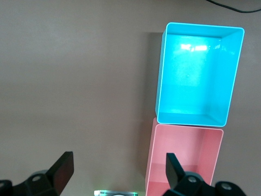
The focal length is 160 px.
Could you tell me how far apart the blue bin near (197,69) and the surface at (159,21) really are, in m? 0.226m
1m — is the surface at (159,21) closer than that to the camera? yes
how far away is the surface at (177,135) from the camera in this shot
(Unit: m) 0.651m
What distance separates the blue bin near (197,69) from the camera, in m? 0.597m
